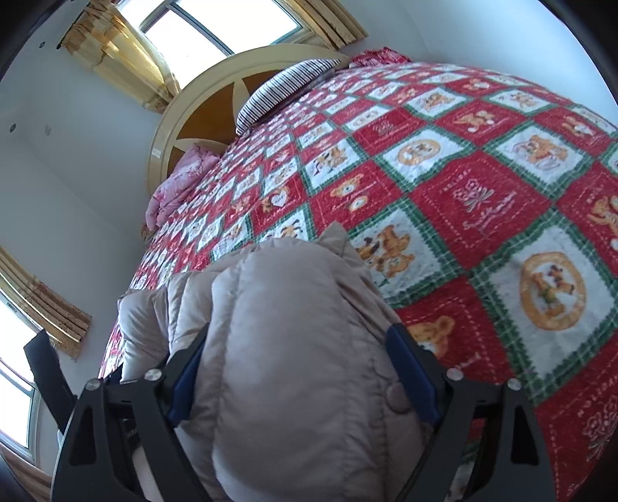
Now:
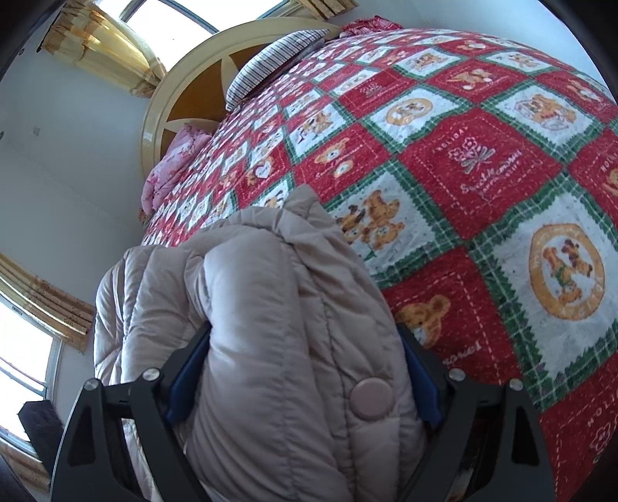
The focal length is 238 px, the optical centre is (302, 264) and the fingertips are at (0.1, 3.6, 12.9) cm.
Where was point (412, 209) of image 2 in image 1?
[421, 243]
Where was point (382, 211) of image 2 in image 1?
[394, 244]
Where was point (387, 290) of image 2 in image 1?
[399, 311]
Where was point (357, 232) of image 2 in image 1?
[372, 262]
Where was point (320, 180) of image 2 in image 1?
[336, 212]
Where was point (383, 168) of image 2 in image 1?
[395, 205]
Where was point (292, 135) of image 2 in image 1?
[307, 167]
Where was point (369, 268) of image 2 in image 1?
[383, 292]
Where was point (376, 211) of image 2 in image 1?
[389, 243]
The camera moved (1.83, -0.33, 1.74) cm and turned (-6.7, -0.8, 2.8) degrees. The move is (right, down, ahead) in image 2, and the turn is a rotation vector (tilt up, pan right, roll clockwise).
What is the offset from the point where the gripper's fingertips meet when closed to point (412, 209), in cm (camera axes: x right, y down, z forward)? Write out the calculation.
In image 1: (421, 243)
Lens distortion: too large to triangulate
Depth ≈ 13.5 cm
Right of the camera ≈ 6.9 cm
Down from the camera ≈ -3.4 cm
From the fingertips = (right, down, depth) − fingertips = (6.9, -3.4, 13.5) − (0.1, 3.6, 12.9) = (6.8, -7.0, 0.6) cm
If I closed now, would that point be between the fingertips? no
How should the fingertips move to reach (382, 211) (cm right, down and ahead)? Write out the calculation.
In image 1: (394, 244)
Lens distortion: too large to triangulate
Depth ≈ 15.1 cm
Right of the camera ≈ 5.4 cm
Down from the camera ≈ -3.5 cm
From the fingertips = (right, down, depth) − fingertips = (5.4, -3.5, 15.1) − (0.1, 3.6, 12.9) = (5.3, -7.1, 2.2) cm
If I closed now, would that point be between the fingertips? no
